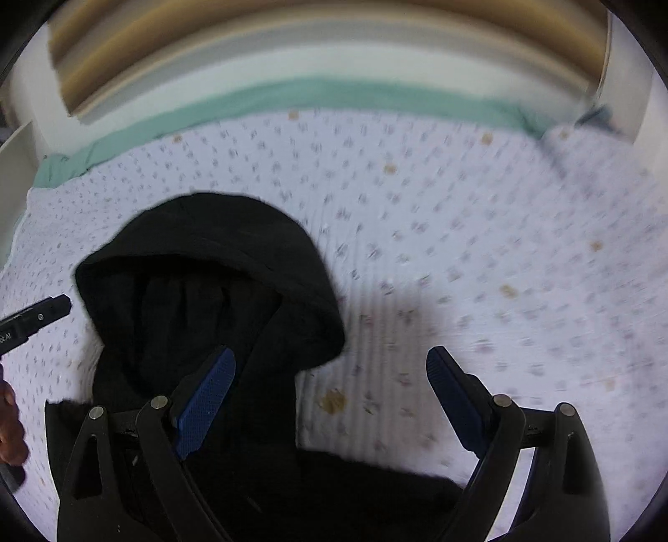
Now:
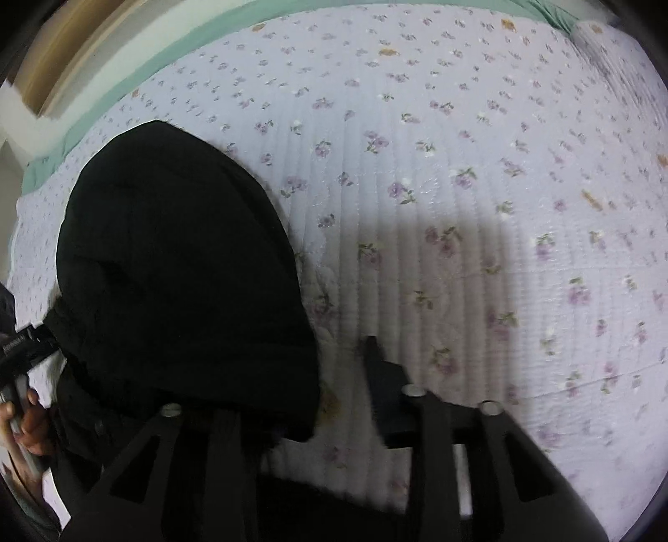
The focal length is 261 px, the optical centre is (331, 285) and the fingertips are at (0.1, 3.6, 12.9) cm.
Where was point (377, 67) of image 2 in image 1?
[381, 184]
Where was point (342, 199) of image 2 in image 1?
[352, 287]
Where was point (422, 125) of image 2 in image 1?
[405, 240]
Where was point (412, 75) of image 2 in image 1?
[404, 194]
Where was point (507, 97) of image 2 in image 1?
[469, 213]
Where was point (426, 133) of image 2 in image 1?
[406, 247]
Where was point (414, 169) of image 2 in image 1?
[395, 273]
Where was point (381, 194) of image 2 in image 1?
[375, 287]
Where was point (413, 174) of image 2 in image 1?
[394, 277]
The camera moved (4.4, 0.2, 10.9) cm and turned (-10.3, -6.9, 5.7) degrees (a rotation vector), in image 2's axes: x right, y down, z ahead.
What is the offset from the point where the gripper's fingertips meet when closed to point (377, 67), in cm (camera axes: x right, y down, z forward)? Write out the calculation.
In image 1: (381, 184)
Lens distortion: too large to triangulate
Depth ≈ 16.8 cm
Right of the camera ≈ 4.1 cm
Down from the camera ≈ -19.4 cm
Offset = (right, down, depth) − fingertips = (4.1, -19.4, 16.8) − (0.1, 3.6, 12.9) = (4.0, -23.0, 3.9) cm
Would closing now pinch that exact spot? no
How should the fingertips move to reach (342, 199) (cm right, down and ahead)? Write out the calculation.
In image 1: (352, 287)
Lens distortion: small
Without the rotation = (352, 287) rotated by (10.3, 6.9, -5.7) degrees = (382, 235)
Parallax in x = 382 − 342 = 40 px
Pixels from centre = 382 − 331 = 51 px
Depth = (focal length × move right − pixels from centre × move ahead) / parallax = (261 × 4.4 − 51 × 10.9) / 40 = (1148.4 − 555.9) / 40 = 592.5 / 40 = 14.8 cm
Right of the camera ≈ 0.7 cm
Down from the camera ≈ -5.1 cm
Offset = (right, down, depth) − fingertips = (0.7, -5.1, 14.8) − (0.1, 3.6, 12.9) = (0.6, -8.7, 1.9) cm
Would closing now pinch that exact spot? no
